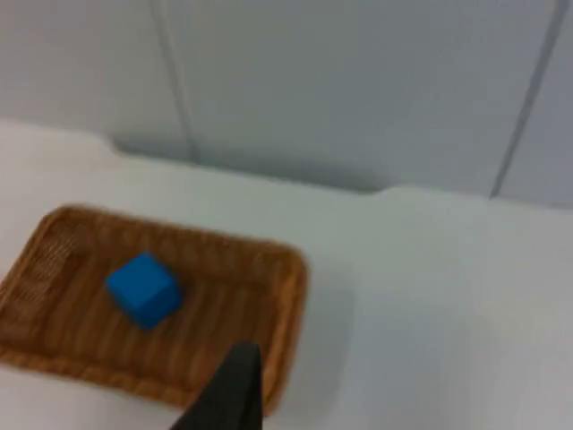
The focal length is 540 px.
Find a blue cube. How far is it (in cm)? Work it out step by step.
Location: (143, 288)
Opposite edges: (126, 263), (165, 317)
Span in pixels = √((165 - 126)² + (317 - 263)²) = 67 px
True span ≈ 6.9 cm
Depth = focal length × true span / span in pixels = 540 × 6.9 / 67 = 55.6 cm
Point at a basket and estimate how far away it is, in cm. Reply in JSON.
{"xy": [291, 296], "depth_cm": 53.8}
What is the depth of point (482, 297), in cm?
60.5
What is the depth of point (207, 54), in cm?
62.8
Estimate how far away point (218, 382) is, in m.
0.093
